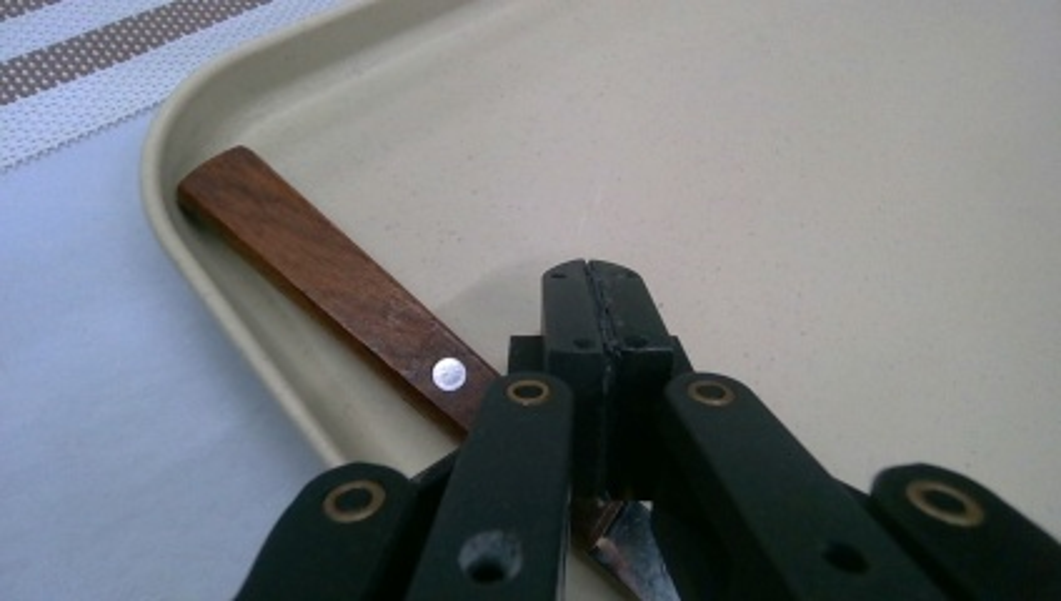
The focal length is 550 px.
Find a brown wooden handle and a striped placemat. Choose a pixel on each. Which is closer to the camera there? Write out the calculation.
Brown wooden handle: pixel (233, 194), depth: about 9.9 cm
Striped placemat: pixel (98, 56), depth: about 12.1 cm
Comparison: 9.9 < 12.1
Closer to the camera: brown wooden handle
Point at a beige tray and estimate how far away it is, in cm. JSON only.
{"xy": [794, 156], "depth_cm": 14.7}
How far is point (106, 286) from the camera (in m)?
0.102
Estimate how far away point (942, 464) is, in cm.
12.0
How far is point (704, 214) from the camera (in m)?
0.133
